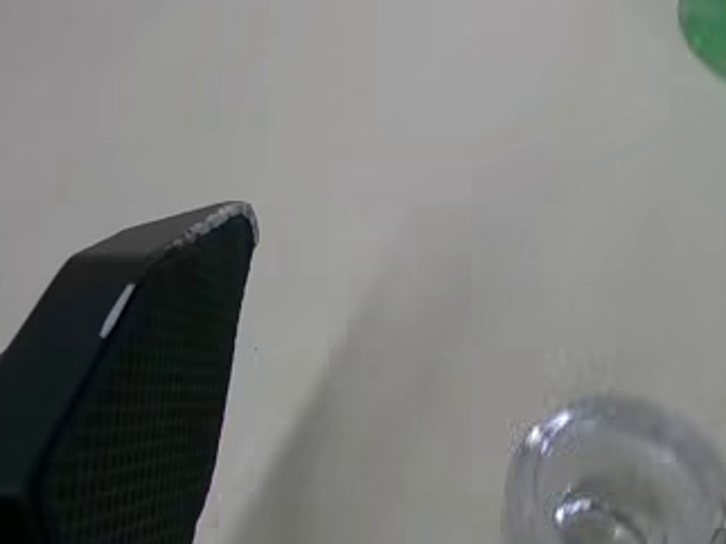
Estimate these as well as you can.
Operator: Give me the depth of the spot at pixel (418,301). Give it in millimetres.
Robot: 153 mm
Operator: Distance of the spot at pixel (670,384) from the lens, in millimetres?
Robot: 142 mm
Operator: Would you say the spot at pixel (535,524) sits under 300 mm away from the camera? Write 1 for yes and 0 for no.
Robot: 1
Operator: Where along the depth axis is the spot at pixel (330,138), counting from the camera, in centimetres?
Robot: 17.6 cm
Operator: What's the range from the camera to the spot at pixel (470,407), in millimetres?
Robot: 141 mm
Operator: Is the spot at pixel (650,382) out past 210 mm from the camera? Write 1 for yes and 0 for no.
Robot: 0
